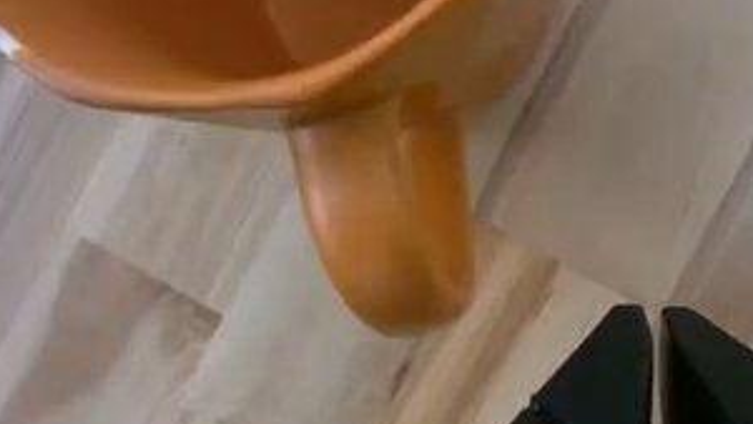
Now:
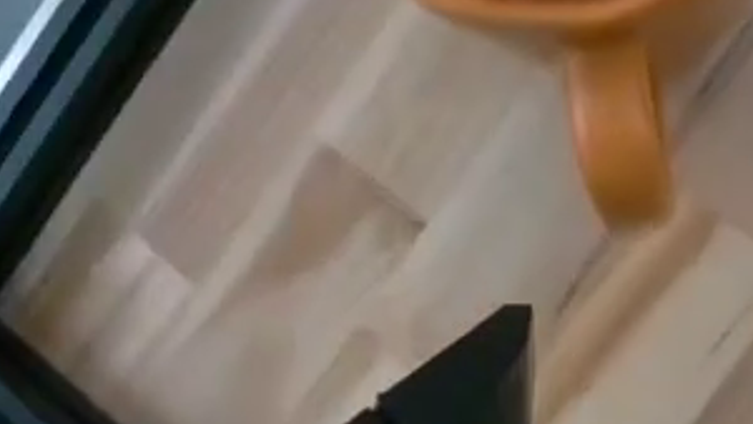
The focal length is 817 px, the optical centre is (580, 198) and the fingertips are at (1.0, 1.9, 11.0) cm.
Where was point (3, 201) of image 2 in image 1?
out of view
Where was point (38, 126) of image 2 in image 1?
out of view
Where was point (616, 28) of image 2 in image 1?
[341, 95]
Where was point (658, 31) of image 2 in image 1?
[415, 78]
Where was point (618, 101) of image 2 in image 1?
[365, 181]
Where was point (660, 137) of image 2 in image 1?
[456, 193]
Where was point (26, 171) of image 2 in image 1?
out of view
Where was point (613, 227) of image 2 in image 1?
[387, 329]
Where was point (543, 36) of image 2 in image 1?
[267, 113]
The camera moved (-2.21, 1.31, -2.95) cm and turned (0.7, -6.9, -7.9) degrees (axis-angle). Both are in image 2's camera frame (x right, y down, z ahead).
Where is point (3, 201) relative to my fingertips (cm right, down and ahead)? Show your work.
In image 1: out of view, so can't triangulate
Depth by eye ~ 24.3 cm
Right of the camera ~ -17.4 cm
Down from the camera ~ 0.1 cm
Offset = (right, down, depth) - fingertips = (-17.4, 0.1, 24.3) - (1.0, 1.9, 11.0) = (-18.4, -1.8, 13.3) cm
If I closed now, would that point be between the fingertips? no
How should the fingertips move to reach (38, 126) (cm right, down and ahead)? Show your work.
In image 1: out of view, so can't triangulate
Depth by eye ~ 24.5 cm
Right of the camera ~ -16.4 cm
Down from the camera ~ -2.2 cm
Offset = (right, down, depth) - fingertips = (-16.4, -2.2, 24.5) - (1.0, 1.9, 11.0) = (-17.4, -4.1, 13.5) cm
If I closed now, would that point be between the fingertips? no
